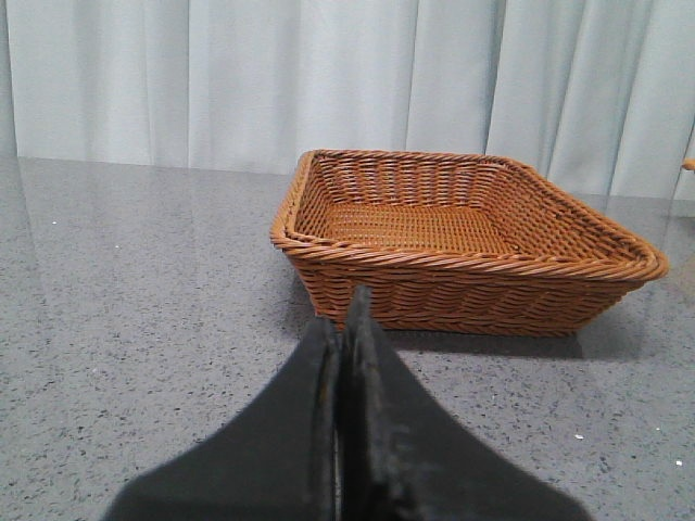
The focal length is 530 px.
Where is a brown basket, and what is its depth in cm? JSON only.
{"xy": [464, 243], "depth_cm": 49.9}
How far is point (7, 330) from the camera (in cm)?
32.8
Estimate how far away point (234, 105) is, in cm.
75.7
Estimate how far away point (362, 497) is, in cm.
7.3
